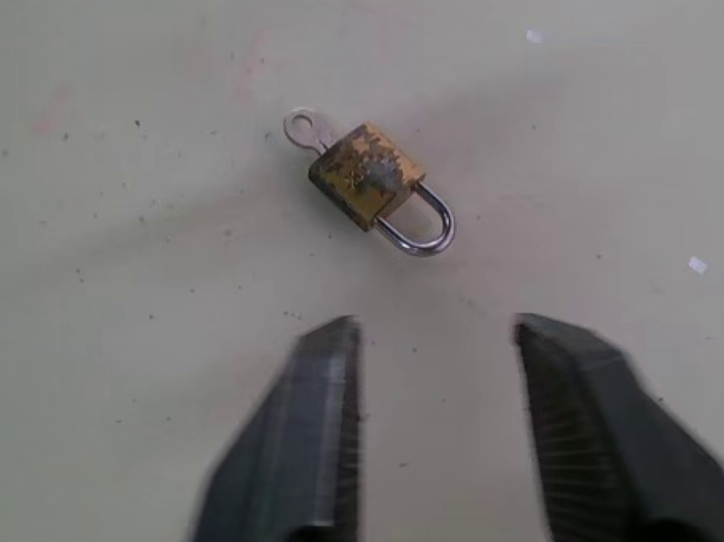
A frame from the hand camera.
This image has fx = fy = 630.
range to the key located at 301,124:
0.181 m
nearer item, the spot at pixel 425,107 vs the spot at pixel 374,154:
The spot at pixel 374,154
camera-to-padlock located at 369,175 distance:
0.163 m
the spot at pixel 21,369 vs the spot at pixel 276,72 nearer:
The spot at pixel 21,369
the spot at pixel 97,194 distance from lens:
0.162 m
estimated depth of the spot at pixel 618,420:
0.067 m
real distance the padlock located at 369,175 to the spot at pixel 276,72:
0.049 m
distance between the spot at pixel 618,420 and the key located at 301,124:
0.135 m
